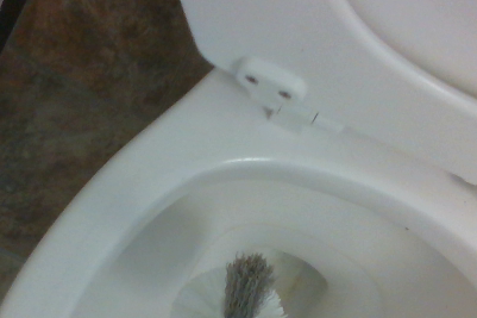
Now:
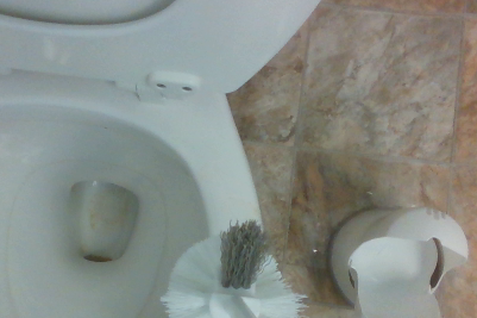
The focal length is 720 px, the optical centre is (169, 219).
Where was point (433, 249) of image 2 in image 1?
out of view
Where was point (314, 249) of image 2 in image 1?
out of view
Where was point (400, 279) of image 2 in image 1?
out of view
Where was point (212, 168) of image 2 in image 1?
out of view
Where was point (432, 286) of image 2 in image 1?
out of view
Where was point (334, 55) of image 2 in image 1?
out of view
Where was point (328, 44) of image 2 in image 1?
out of view
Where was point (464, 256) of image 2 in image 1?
out of view
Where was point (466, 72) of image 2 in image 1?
out of view
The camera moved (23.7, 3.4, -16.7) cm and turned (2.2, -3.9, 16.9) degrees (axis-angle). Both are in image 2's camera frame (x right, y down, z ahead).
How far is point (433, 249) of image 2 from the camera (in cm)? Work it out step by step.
In image 1: out of view, so can't triangulate
Estimated depth ~ 82.1 cm
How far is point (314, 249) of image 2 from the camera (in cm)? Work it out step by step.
In image 1: out of view, so can't triangulate
Estimated depth ~ 92.9 cm
